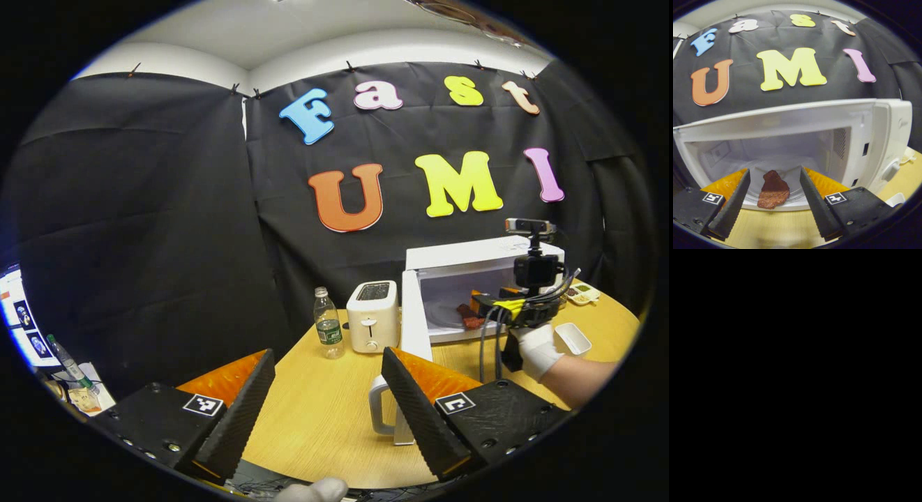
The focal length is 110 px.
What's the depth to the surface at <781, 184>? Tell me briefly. Somewhere near 24.2 cm.
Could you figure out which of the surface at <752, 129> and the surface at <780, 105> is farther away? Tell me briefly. It would be the surface at <780, 105>.
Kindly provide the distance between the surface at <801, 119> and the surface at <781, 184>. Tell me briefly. They're about 22.3 cm apart.
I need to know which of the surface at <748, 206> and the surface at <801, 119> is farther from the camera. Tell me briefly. The surface at <748, 206> is deeper.
